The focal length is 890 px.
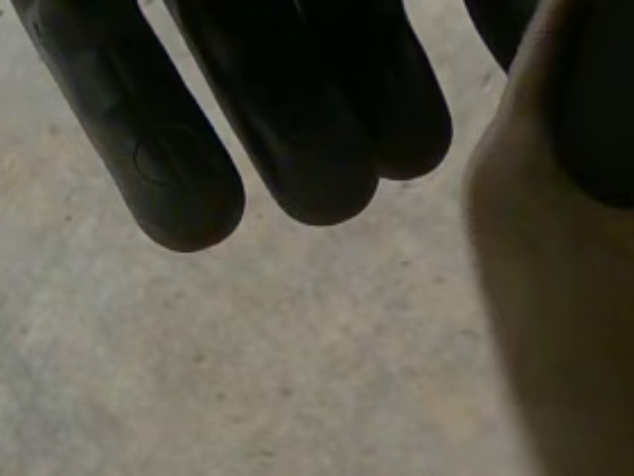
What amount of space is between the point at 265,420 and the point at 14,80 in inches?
9.29

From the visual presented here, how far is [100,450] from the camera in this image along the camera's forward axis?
498mm

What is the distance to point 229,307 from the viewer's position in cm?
49.1

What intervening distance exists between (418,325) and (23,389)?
0.719 feet

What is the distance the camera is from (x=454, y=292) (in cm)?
47.3

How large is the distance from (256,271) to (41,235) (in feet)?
0.398

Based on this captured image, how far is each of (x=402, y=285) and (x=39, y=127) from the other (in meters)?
0.220

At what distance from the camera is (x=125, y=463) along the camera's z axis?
49.6 cm

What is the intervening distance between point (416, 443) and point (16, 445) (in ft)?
0.717

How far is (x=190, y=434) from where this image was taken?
491 millimetres

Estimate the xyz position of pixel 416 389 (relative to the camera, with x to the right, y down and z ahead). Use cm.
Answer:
(5.4, 8.1, 47.3)

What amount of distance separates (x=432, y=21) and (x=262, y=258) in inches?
6.27

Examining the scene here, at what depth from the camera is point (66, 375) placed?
50.3cm

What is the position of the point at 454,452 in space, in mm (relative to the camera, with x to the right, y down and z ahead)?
(74, 114, 468)

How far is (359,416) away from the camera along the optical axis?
0.477m

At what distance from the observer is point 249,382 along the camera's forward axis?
0.487 m

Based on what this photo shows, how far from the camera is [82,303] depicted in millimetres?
504

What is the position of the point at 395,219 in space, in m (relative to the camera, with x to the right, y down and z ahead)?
(0.043, -0.010, 0.479)
